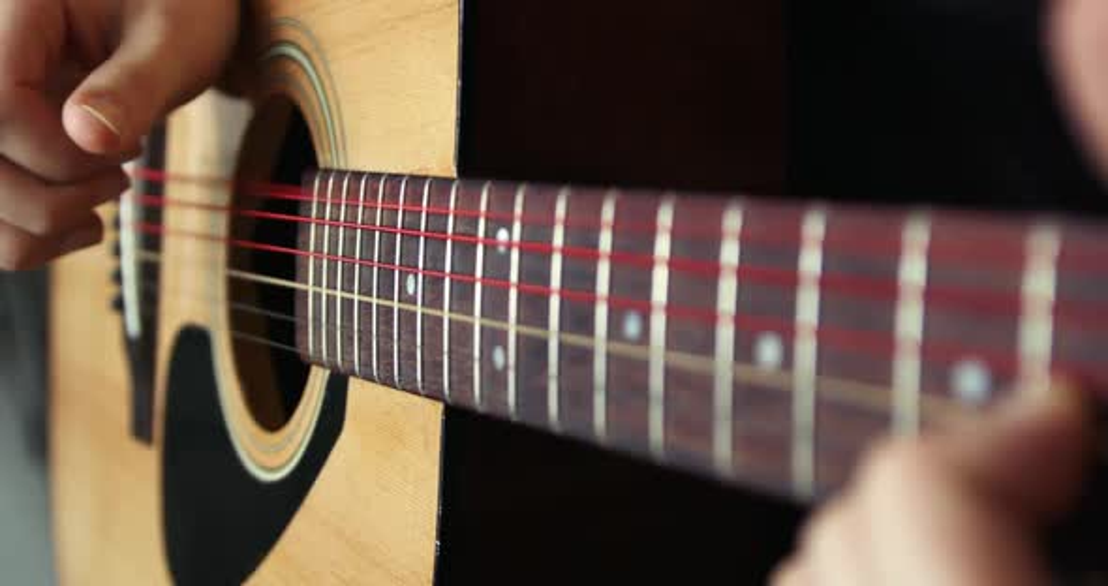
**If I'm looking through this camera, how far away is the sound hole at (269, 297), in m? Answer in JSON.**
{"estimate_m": 0.500}

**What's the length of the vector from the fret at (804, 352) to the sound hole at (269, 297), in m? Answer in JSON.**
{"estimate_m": 0.257}

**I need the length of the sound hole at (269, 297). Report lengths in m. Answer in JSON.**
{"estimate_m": 0.100}

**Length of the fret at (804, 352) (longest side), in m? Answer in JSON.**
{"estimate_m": 0.049}

